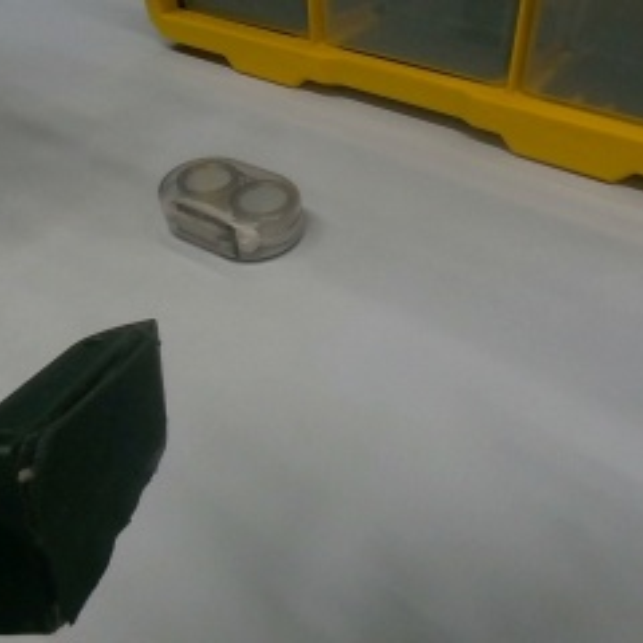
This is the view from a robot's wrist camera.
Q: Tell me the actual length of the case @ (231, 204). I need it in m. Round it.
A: 0.06 m
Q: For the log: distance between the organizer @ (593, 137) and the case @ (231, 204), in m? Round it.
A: 0.16 m
